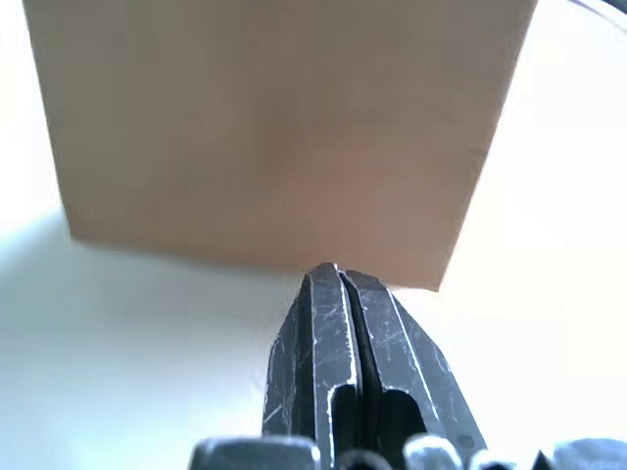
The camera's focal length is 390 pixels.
### Point (412,100) — depth?
About 10.0 centimetres

### depth of point (408,268)
About 13.2 centimetres

### Are the camera and point (415,148) separated by more than 5 centimetres?
Yes

### From this vantage point, how far off is point (415,238)?
About 12.4 centimetres

### Could you tell me how far apart point (385,359) and point (412,100) really are?
About 6.9 centimetres

### distance from point (336,203) to point (415,148)?
About 2.7 centimetres

### What distance is point (385,359) from the camera at?
About 6.0 centimetres

